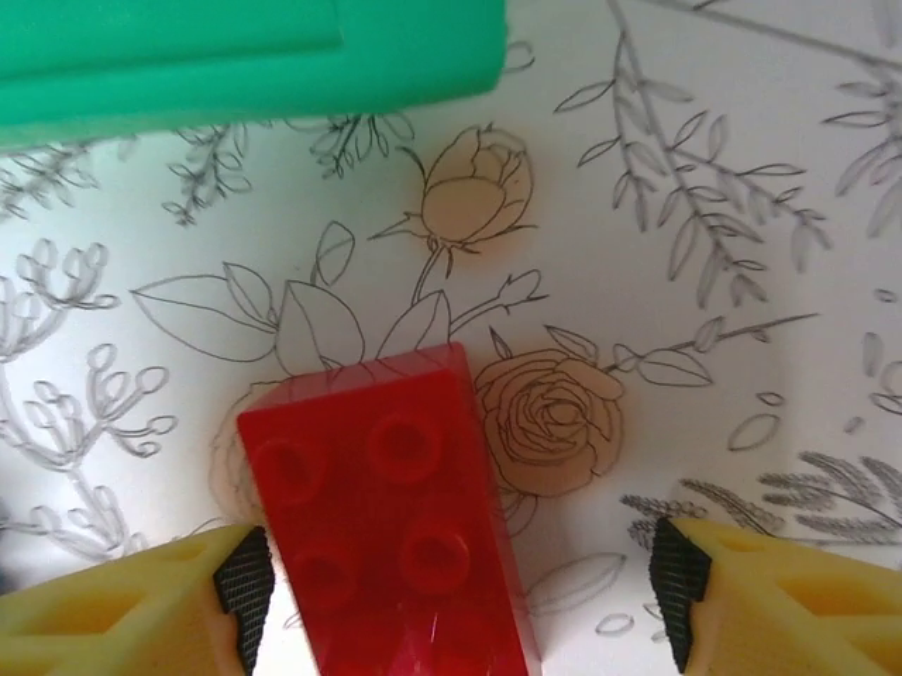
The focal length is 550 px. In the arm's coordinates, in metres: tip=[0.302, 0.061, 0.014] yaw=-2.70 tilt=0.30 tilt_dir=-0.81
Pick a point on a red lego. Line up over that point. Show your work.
Red lego: pixel (368, 454)
Going straight down, the gripper lands at: (462, 547)
Offset right in the picture ≈ -0.011 m
Offset up in the picture ≈ 0.023 m
Picture right, in the arm's axes = (cos(yaw), sin(yaw)) = (cos(-2.70), sin(-2.70)) = (-0.904, -0.427)
Picture up, in the arm's axes = (-sin(yaw), cos(yaw)) = (0.427, -0.904)
Move = offset right × picture right + offset up × picture up = -0.011 × (-0.904, -0.427) + 0.023 × (0.427, -0.904) = (0.020, -0.016) m
New position = tip + move = (0.302, 0.061) + (0.020, -0.016) = (0.322, 0.045) m
Distance to move = √(0.020² + (-0.016)²) = 0.026 m
Lined up before the move (within 0.02 m)? 0.026 ≥ 0.02, so no
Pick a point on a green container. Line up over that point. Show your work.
Green container: pixel (89, 66)
Going straight down, the gripper lands at: (462, 547)
Offset right in the picture ≈ -0.034 m
Offset up in the picture ≈ 0.068 m
Picture right, in the arm's axes = (cos(yaw), sin(yaw)) = (cos(-2.70), sin(-2.70)) = (-0.904, -0.427)
Picture up, in the arm's axes = (-sin(yaw), cos(yaw)) = (0.427, -0.904)
Move = offset right × picture right + offset up × picture up = -0.034 × (-0.904, -0.427) + 0.068 × (0.427, -0.904) = (0.060, -0.047) m
New position = tip + move = (0.302, 0.061) + (0.060, -0.047) = (0.362, 0.014) m
Distance to move = √(0.060² + (-0.047)²) = 0.076 m
Lined up before the move (within 0.02 m)? 0.076 ≥ 0.02, so no
